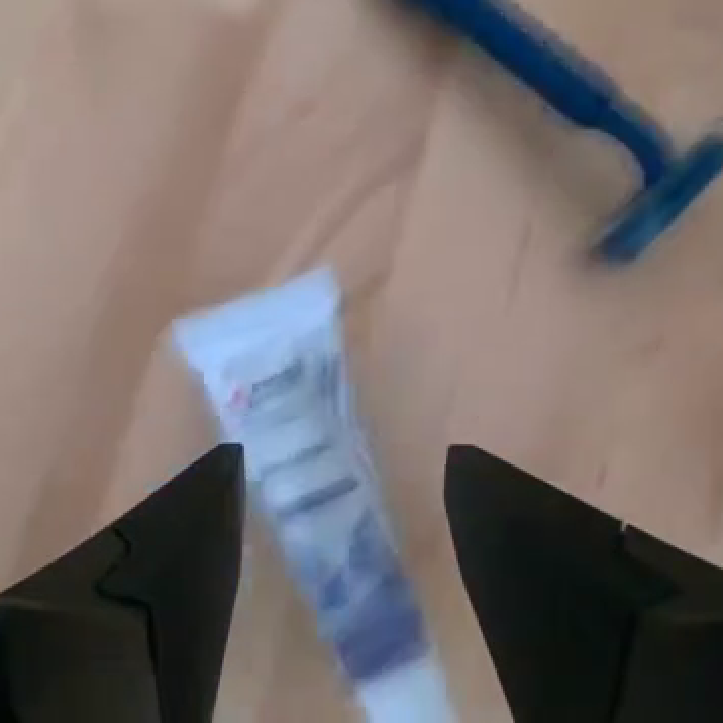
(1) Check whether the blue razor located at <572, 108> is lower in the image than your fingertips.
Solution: No
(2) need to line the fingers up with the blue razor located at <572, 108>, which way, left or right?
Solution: right
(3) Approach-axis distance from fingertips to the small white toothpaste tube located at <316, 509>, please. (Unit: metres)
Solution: 0.022
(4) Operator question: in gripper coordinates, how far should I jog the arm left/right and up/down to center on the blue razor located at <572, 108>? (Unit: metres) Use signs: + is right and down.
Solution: [0.053, -0.060]
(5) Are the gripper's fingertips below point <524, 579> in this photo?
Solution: No
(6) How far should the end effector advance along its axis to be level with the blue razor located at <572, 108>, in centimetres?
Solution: 6.0
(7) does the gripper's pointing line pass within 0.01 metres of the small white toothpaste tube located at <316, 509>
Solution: No
